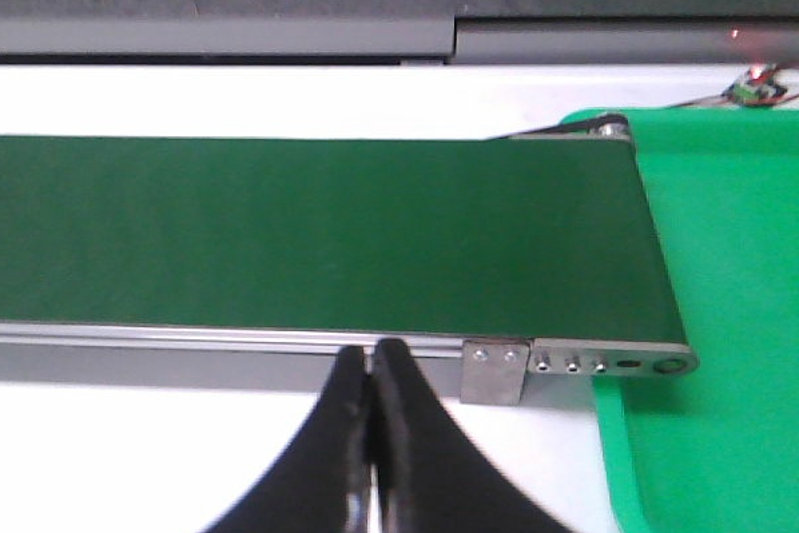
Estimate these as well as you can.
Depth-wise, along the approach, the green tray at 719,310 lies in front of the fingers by 25.7 cm.
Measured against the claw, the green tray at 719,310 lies right.
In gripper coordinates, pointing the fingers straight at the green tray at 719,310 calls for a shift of 21.4 cm to the right and 12.6 cm down.
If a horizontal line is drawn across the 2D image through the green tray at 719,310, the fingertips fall below it.
